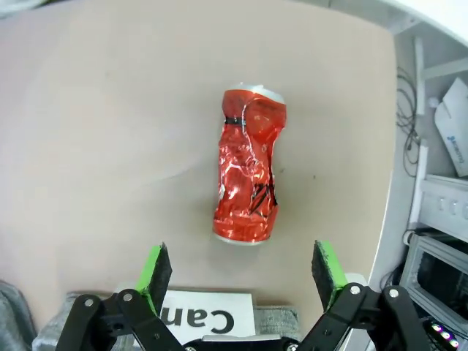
### What's the span of the red can along its longest direction, in inches?
4.8

### Tell me how far into the scene the red can sits, measured from the camera. Use inches.
8.0

### How wide should I open the fingers to get around the red can, in inches?
1.7

